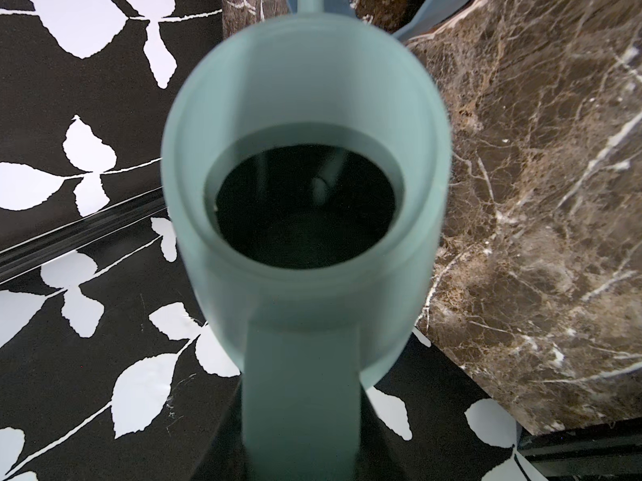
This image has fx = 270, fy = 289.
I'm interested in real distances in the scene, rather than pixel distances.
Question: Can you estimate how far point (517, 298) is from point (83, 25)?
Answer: ~627 millimetres

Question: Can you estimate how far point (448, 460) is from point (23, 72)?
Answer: ~750 millimetres

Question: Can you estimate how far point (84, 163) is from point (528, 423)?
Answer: ~763 millimetres

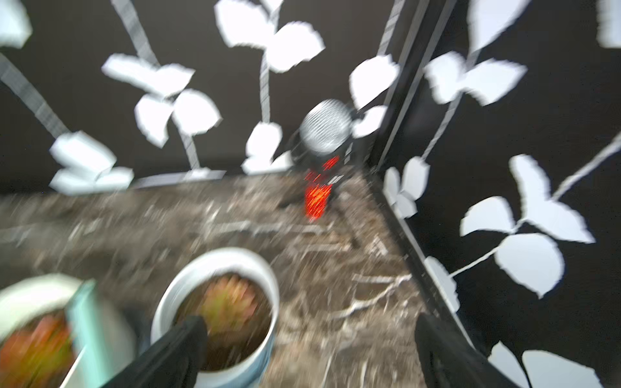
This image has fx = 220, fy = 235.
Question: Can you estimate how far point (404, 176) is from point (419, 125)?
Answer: ~119 millimetres

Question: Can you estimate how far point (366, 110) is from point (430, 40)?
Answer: ~161 millimetres

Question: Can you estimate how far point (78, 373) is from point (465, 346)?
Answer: ~314 millimetres

